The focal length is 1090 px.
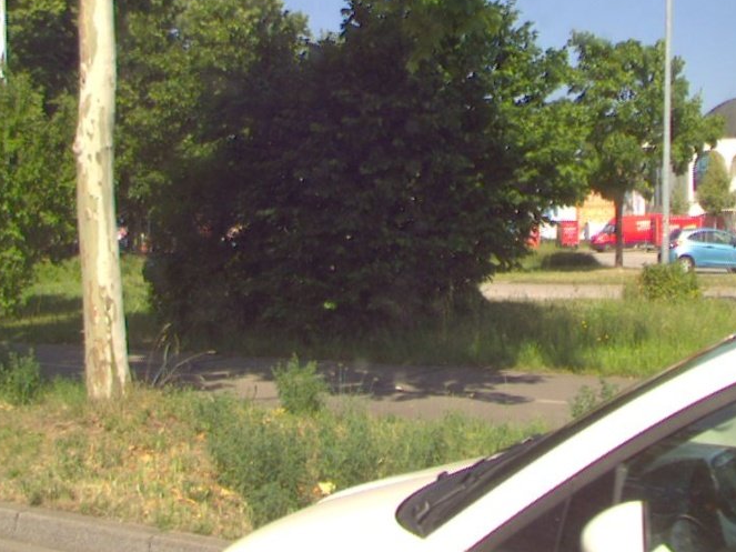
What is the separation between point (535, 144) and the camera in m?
15.4

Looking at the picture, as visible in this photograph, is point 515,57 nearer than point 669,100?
Yes

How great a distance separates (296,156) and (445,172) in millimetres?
2056

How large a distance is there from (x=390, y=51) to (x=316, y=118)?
1.28 metres

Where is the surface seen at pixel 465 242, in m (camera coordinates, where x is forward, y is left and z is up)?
(14.87, -1.33, 0.44)

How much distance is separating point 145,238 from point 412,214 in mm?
4708

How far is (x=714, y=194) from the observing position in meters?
74.2

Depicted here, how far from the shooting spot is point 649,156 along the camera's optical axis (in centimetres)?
3491

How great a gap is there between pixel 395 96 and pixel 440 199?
240cm

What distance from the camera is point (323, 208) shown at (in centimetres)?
1499

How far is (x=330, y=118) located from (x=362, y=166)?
952 mm

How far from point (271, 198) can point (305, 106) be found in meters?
1.44

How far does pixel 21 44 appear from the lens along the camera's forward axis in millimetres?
52282

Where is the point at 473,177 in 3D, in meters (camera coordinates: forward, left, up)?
(15.47, -1.49, 1.35)

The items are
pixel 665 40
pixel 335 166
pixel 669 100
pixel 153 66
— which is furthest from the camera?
pixel 665 40

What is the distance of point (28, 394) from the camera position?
33.3 ft

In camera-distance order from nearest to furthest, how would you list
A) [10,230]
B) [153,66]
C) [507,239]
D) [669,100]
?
[507,239], [10,230], [153,66], [669,100]

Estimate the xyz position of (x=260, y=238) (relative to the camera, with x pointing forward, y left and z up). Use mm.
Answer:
(16862, 1680, 566)

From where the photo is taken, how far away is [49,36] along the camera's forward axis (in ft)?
168

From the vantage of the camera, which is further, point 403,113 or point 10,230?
point 10,230

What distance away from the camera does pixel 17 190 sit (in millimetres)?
20390

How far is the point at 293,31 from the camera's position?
1681 cm
